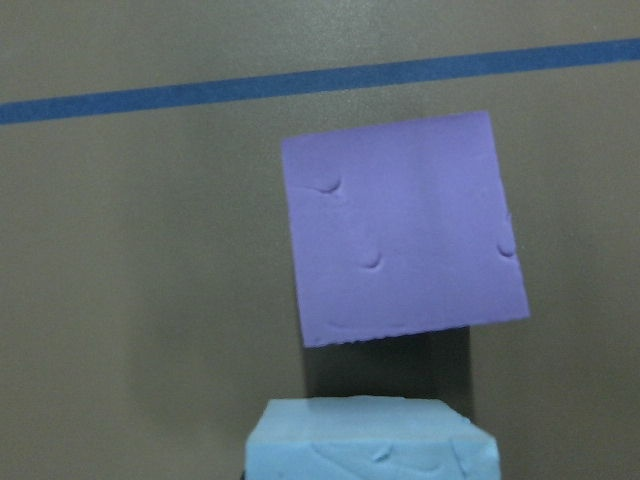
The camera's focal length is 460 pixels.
Looking through the camera, the blue block at 370,440 is about 11.9 centimetres away.
To grasp the purple block at 400,231, the gripper must open about 6.0 centimetres.
distance from the purple block at 400,231 to the blue block at 370,440 is roughly 5.5 centimetres
